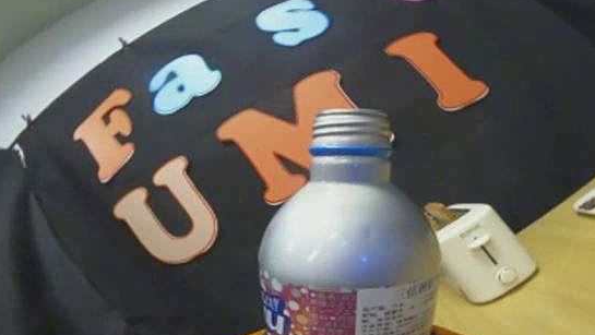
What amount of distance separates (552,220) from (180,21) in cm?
127.4

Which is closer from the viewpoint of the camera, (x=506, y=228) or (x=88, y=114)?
(x=506, y=228)

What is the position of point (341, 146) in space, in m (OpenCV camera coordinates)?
(0.014, -0.008, 0.114)

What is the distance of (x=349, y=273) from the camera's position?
0.319 ft

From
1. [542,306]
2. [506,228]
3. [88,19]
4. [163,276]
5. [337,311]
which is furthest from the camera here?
[88,19]

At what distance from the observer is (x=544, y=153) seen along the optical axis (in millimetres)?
787

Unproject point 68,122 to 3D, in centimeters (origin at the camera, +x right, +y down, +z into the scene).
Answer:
(-85.4, -21.7, 112.6)

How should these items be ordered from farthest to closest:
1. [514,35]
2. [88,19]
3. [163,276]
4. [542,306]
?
[88,19], [163,276], [514,35], [542,306]

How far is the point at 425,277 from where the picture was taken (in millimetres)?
102

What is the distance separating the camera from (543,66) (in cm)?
77.6

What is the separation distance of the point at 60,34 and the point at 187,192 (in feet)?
4.173

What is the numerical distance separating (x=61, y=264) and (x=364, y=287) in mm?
1361

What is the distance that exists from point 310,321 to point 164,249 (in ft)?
3.421

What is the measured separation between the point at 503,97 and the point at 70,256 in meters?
1.545

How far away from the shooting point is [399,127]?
0.907 m

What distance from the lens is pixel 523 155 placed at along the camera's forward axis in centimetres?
80.5

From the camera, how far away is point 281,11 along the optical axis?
1029 mm

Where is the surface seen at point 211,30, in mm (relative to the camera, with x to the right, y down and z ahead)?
(-288, -518, 1068)

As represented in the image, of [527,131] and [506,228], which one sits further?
[527,131]

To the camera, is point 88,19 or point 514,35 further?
point 88,19

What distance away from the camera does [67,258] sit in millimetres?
1098

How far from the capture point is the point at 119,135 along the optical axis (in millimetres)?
1077

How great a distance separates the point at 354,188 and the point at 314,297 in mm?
41
